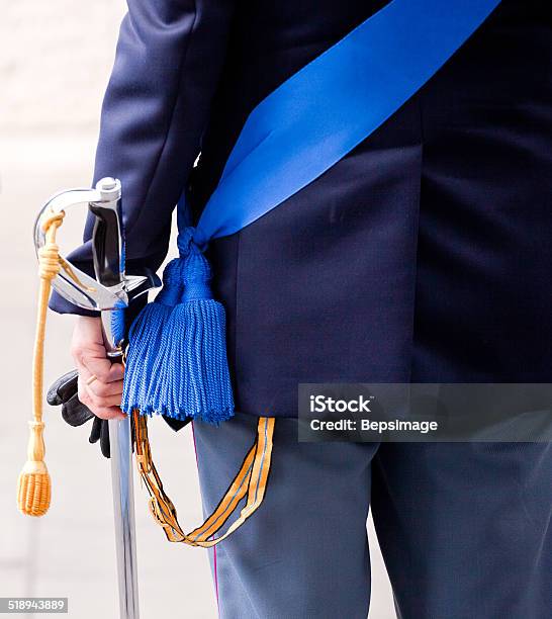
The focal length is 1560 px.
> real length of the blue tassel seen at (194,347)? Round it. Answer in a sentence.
Judging from the image, the blue tassel seen at (194,347) is about 0.2 m long.
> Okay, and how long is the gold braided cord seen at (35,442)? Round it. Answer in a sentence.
The overall length of the gold braided cord seen at (35,442) works out to 0.3 m.
